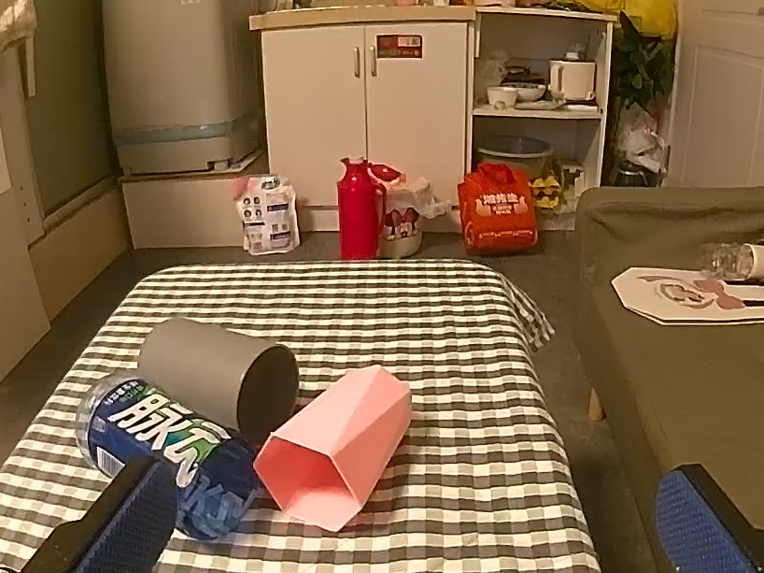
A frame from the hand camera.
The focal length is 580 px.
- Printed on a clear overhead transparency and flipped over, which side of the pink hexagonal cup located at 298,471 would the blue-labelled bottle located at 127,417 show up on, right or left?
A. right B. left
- A
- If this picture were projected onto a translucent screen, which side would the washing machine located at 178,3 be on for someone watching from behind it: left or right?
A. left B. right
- B
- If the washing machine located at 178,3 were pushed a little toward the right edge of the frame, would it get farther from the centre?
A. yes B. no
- B
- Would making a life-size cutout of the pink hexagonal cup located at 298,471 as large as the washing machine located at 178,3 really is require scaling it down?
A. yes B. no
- B
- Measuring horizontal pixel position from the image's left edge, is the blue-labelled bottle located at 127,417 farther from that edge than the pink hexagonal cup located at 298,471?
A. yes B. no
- B
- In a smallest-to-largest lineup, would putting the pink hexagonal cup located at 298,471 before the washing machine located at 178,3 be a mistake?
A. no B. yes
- A
